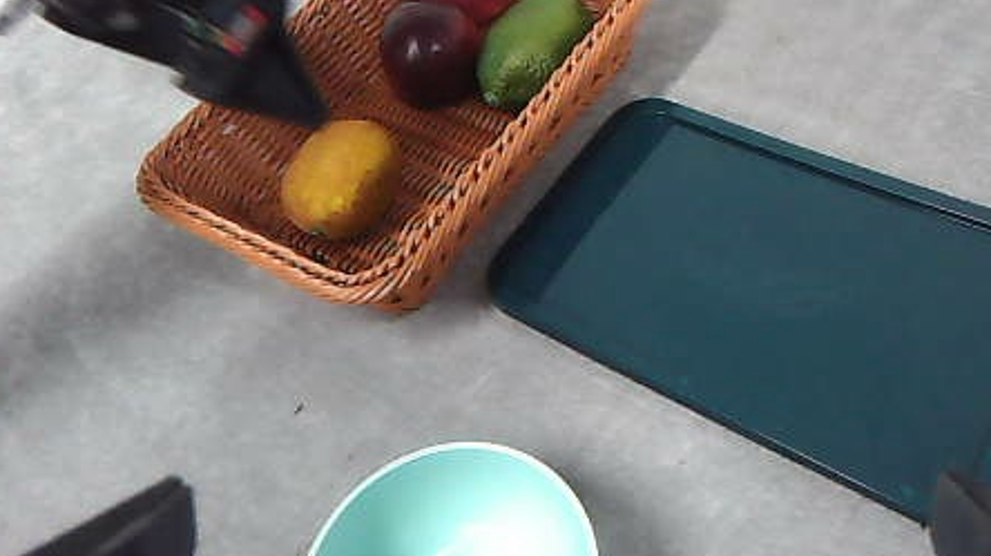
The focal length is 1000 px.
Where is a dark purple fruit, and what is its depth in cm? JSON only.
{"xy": [427, 39], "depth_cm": 56.6}
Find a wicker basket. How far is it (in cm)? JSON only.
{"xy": [210, 177], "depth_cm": 57.7}
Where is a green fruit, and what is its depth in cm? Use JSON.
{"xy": [536, 32], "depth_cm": 55.7}
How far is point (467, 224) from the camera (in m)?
0.531
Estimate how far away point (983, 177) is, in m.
0.514
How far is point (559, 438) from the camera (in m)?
0.474
